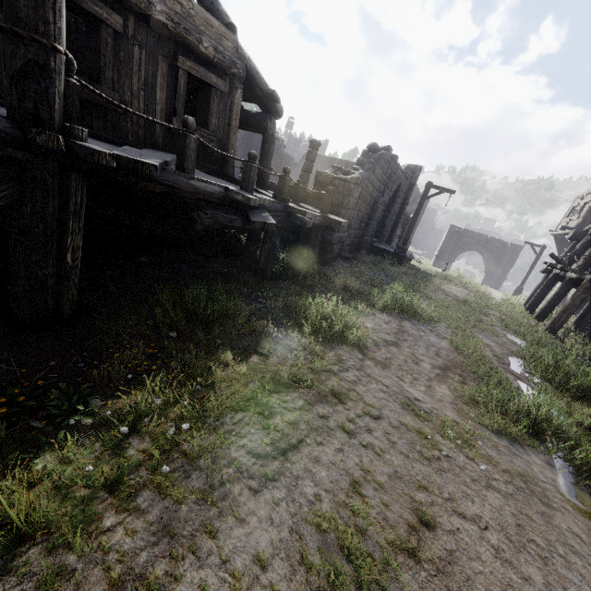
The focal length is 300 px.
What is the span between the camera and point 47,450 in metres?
2.24

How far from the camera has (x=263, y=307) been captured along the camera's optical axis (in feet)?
19.6

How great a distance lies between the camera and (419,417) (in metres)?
3.81

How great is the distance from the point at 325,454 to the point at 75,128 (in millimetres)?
4225

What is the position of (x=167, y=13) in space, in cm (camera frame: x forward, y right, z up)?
(543, -235, 519)

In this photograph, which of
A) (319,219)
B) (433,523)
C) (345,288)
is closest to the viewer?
(433,523)

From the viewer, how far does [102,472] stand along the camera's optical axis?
2.06m

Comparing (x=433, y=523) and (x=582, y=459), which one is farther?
(x=582, y=459)

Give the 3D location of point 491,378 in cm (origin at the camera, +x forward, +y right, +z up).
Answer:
(543, 360, -152)

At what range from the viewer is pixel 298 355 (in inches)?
166

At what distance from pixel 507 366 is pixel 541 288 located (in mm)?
12307

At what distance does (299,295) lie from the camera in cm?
675

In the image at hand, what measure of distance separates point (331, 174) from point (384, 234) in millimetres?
12392

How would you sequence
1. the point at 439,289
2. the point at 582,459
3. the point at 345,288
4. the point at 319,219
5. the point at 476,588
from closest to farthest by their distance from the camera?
the point at 476,588
the point at 582,459
the point at 319,219
the point at 345,288
the point at 439,289

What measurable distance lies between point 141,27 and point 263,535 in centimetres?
765

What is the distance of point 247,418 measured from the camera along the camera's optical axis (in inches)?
116

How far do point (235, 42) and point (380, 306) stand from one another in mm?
7161

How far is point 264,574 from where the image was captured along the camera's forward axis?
6.04ft

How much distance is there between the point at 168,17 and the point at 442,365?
27.0ft

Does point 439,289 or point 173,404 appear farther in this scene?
point 439,289

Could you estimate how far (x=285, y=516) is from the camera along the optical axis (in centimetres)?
219

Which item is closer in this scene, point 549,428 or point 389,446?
point 389,446

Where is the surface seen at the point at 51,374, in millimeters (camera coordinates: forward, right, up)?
(2941, -2431, -786)
